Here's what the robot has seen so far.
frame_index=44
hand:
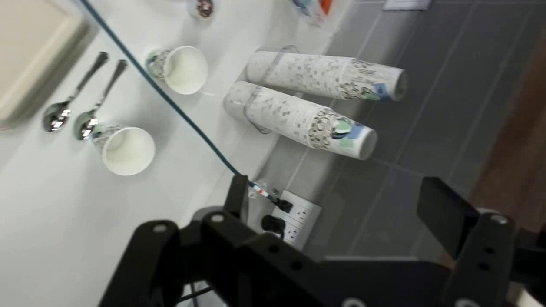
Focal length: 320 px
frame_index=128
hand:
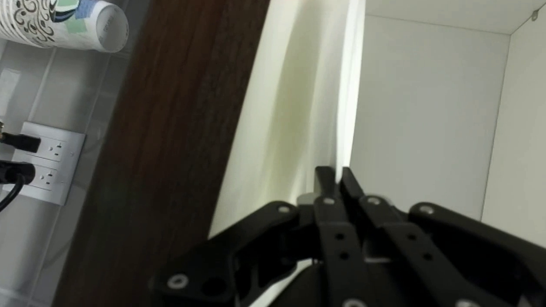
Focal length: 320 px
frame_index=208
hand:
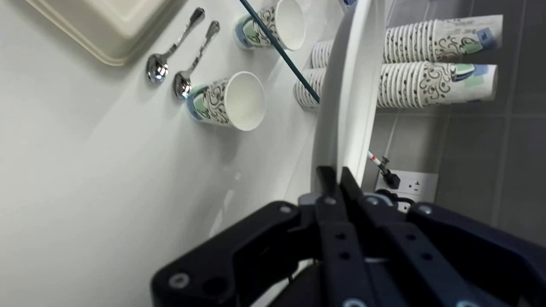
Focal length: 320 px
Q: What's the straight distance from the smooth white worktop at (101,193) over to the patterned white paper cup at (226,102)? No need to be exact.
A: I'd say 207 mm.
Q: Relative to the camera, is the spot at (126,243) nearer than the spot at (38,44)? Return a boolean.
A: False
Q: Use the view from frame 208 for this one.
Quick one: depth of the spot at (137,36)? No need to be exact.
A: Roughly 384 mm.
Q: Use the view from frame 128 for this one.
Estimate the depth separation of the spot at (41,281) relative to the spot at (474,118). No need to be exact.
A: The gap is 74 mm.
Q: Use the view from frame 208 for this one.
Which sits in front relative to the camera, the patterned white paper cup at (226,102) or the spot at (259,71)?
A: I'd say the patterned white paper cup at (226,102).
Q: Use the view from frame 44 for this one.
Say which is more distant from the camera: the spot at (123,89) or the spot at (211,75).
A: That would be the spot at (211,75).
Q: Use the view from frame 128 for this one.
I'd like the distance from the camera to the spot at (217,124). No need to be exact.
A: Maybe 133 mm.
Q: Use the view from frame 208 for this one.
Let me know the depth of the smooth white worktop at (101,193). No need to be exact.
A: Somewhere near 427 mm.
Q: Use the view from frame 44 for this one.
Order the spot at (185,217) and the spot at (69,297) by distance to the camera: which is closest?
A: That would be the spot at (69,297).
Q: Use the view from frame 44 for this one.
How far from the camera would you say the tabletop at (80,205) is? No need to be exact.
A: It's 636 mm away.
